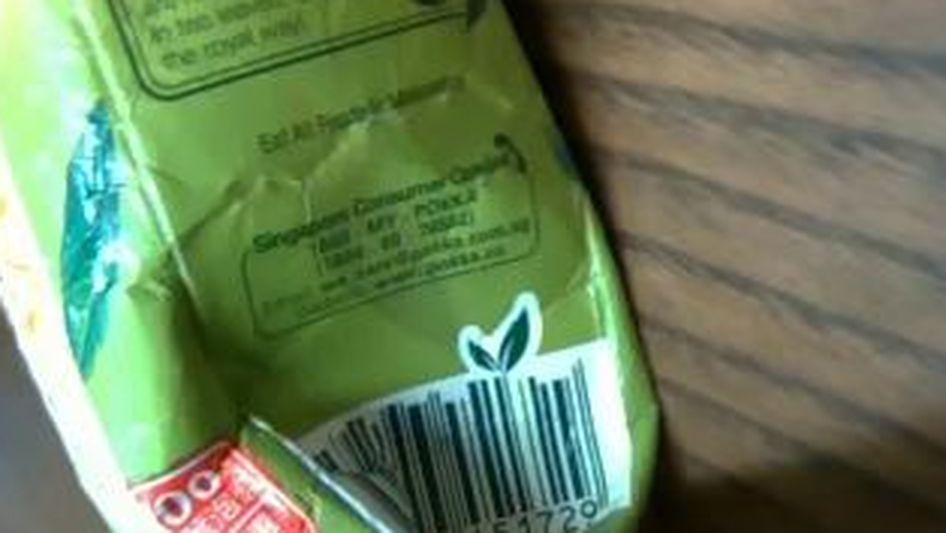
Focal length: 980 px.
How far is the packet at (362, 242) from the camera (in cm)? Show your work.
Real size: about 5.1 cm
Edges: (37, 387), (568, 151)
Size in pixels = sqrt((568 - 37)^2 + (387 - 151)^2) = 581 px
Depth = focal length * real size / size in pixels = 980 * 5.1 / 581 = 8.6 cm
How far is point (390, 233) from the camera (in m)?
0.081
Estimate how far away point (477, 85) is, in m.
0.082
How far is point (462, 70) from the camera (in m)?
0.082
